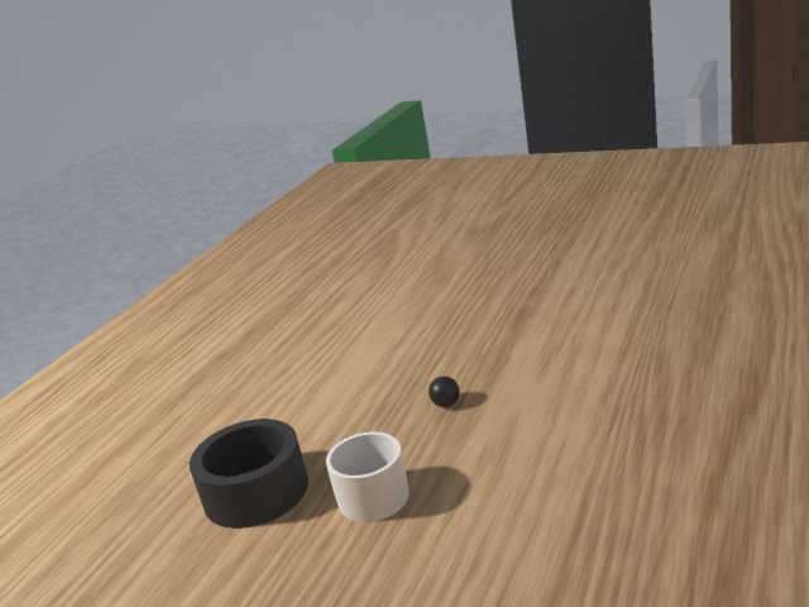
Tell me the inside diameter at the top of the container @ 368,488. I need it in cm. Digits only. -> 6
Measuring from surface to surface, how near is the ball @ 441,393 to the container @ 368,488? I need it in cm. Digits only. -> 10
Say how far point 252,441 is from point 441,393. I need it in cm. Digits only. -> 19
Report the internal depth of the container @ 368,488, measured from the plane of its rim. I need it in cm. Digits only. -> 4
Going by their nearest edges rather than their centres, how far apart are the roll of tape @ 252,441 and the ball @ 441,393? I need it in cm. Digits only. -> 14
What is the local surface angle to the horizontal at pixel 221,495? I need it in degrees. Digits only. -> 90
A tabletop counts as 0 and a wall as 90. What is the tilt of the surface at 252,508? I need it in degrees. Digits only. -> 90
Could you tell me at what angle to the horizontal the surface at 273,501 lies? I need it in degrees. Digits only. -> 90
